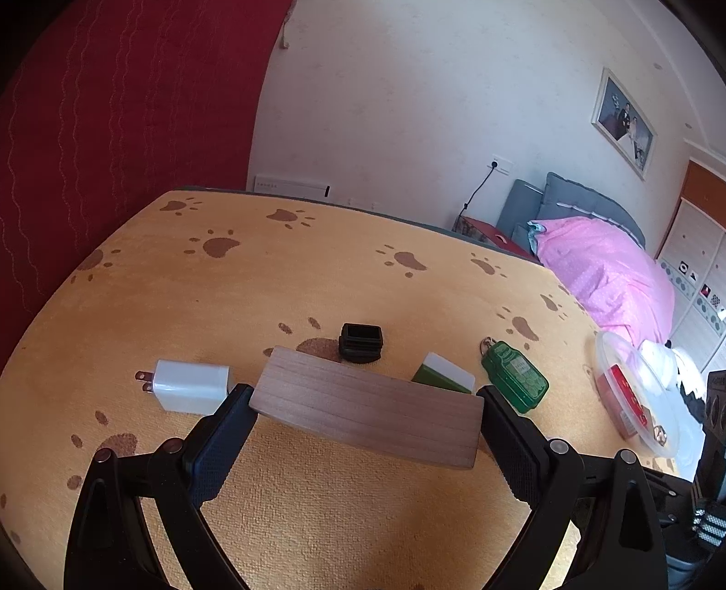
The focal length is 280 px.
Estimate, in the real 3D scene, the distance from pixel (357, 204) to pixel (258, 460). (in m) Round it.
Approx. 1.53m.
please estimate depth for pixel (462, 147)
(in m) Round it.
Approx. 1.40m.
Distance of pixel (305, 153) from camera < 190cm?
Yep.
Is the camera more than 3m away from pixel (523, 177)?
Nope.
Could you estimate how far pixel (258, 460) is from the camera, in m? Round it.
Approx. 0.12m.
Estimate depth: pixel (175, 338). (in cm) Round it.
Approx. 17cm.
